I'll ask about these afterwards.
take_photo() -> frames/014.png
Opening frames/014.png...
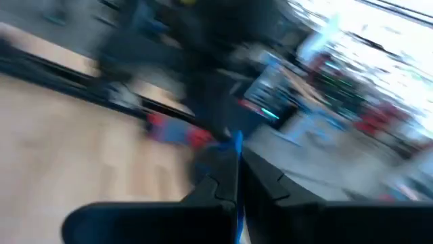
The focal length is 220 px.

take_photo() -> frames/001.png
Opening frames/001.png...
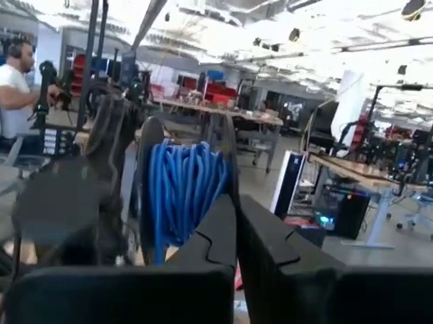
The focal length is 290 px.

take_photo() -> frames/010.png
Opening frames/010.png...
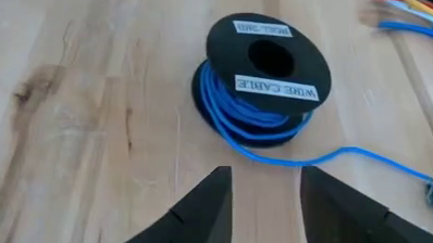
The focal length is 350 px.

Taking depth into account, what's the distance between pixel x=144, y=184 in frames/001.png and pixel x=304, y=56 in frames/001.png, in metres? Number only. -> 5.70
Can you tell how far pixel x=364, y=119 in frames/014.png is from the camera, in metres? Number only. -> 3.83
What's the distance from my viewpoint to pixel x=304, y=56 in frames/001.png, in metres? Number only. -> 5.24
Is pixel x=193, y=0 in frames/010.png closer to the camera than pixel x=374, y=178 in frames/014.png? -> yes
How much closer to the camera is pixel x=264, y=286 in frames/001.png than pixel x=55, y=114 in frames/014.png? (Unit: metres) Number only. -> 0.35
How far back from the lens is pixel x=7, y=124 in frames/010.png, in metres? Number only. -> 0.16
